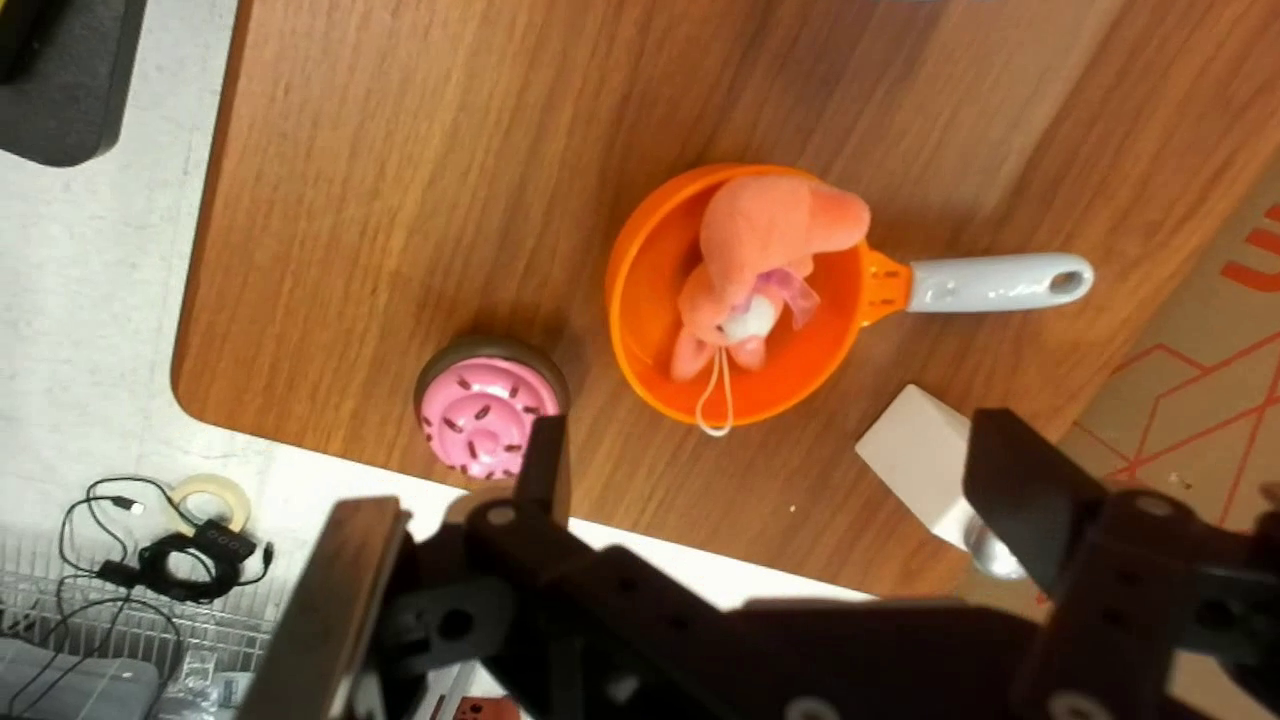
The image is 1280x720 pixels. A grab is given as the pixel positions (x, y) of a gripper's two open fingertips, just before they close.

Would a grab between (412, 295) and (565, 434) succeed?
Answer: Yes

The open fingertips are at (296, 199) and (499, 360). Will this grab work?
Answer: No

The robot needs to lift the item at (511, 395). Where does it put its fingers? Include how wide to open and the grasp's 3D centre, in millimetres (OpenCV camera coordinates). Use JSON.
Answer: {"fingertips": [[385, 365], [596, 392]], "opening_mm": 70, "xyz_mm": [-49, 7, 247]}

